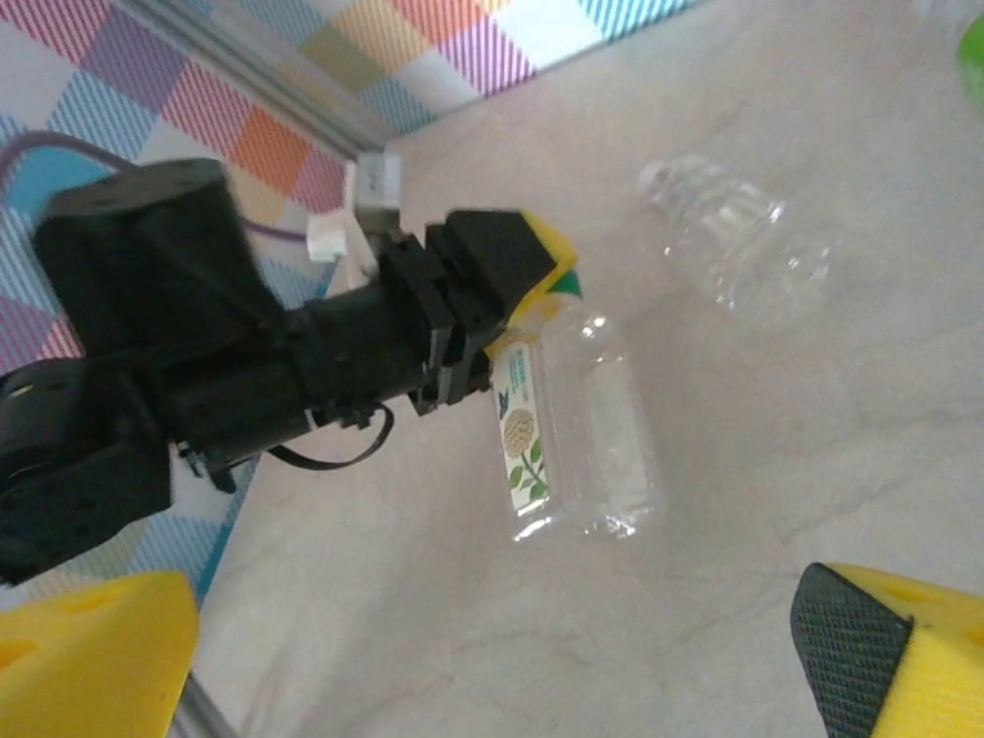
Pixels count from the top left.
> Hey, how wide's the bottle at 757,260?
71 millimetres
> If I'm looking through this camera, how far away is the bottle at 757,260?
363 millimetres
